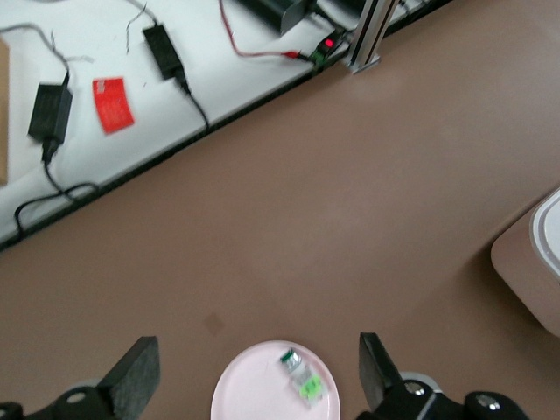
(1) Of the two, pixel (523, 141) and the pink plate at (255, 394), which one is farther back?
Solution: pixel (523, 141)
